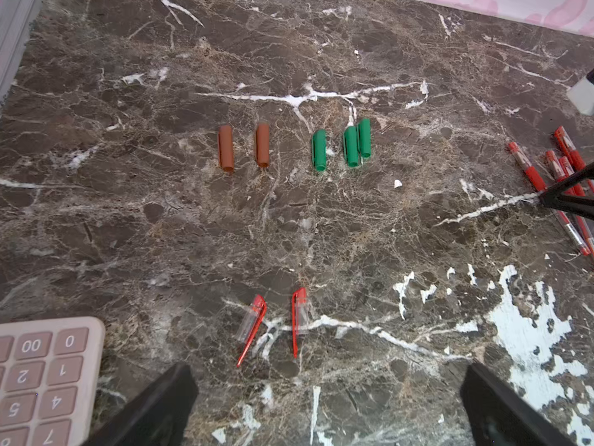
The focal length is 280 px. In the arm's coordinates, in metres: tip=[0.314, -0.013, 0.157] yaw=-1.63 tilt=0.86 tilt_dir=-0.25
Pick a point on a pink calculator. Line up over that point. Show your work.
Pink calculator: at (15, 372)
Spot straight below the gripper: (284, 354)
Gap right in the picture ~ -0.172 m
Gap up in the picture ~ -0.007 m
Picture right, in the arm's axes = (cos(yaw), sin(yaw)) = (cos(-1.63), sin(-1.63)) = (-0.059, -0.998)
Picture up, in the arm's axes = (-sin(yaw), cos(yaw)) = (0.998, -0.059)
Move = gap right * picture right + gap up * picture up = -0.172 * (-0.059, -0.998) + (-0.007) * (0.998, -0.059) = (0.003, 0.172) m
Target = tip + move = (0.314, -0.013) + (0.003, 0.172) = (0.317, 0.159) m
Length of the move = sqrt(0.003**2 + 0.172**2) = 0.172 m
Lined up before moving (within 0.02 m)? 0.172 >= 0.02, so no
